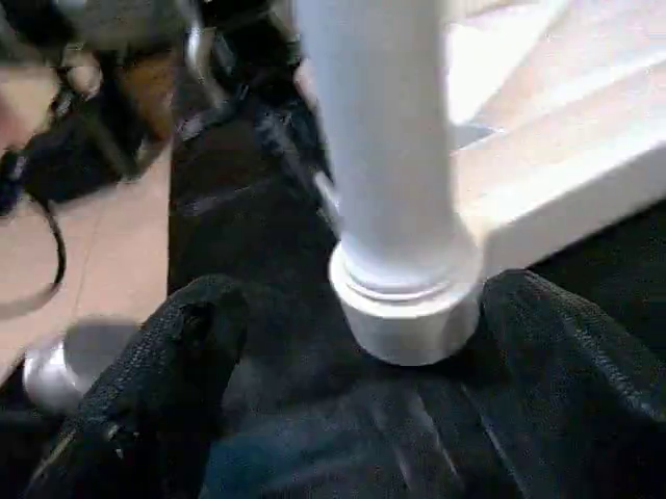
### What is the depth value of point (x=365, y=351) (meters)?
about 0.170 m

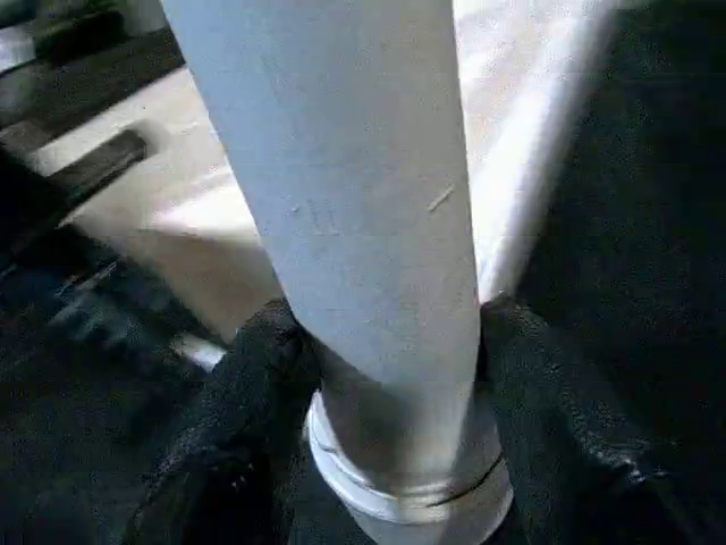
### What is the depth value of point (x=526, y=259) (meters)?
about 0.192 m

